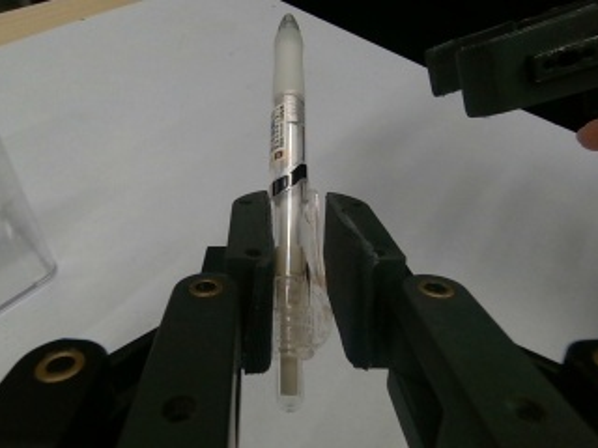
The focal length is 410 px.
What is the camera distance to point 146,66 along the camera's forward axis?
1.040 feet

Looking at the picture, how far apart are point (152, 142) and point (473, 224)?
0.217 metres

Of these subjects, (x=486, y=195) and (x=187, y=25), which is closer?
(x=486, y=195)

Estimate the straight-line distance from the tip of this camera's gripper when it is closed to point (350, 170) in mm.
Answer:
177

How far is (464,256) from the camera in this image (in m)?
0.252

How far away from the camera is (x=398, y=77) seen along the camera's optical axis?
383 mm

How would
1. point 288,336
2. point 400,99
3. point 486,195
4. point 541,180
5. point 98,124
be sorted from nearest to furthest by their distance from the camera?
point 288,336 < point 98,124 < point 486,195 < point 541,180 < point 400,99

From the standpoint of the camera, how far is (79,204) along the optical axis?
21.9 centimetres

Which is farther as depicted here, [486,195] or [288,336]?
[486,195]

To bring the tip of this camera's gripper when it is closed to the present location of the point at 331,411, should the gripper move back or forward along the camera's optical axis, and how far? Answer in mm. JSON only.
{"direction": "forward", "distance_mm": 63}

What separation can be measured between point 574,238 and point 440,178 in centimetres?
9.5

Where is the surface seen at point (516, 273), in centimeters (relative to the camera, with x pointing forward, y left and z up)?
(25.2, -13.0, -3.0)

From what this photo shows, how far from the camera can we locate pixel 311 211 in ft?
0.343

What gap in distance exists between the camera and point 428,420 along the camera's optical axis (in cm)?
6.1

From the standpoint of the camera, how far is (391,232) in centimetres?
25.2

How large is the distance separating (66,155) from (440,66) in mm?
216

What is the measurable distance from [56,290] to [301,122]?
0.145 meters

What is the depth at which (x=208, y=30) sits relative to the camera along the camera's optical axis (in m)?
0.372

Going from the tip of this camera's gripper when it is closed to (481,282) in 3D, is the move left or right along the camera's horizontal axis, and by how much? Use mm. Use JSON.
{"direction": "right", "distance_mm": 103}

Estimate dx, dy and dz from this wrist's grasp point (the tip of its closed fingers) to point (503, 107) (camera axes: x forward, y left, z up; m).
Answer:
(0.033, -0.070, 0.048)

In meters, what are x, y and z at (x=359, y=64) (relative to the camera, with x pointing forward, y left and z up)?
(0.387, -0.057, 0.151)

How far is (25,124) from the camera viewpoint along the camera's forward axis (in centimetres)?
25.1

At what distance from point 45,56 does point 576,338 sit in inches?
15.83

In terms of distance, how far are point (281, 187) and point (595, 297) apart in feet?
0.779

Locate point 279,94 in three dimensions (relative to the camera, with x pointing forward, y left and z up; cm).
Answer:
(13.2, 0.7, 4.2)

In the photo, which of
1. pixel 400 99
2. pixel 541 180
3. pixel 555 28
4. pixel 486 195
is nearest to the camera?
pixel 555 28
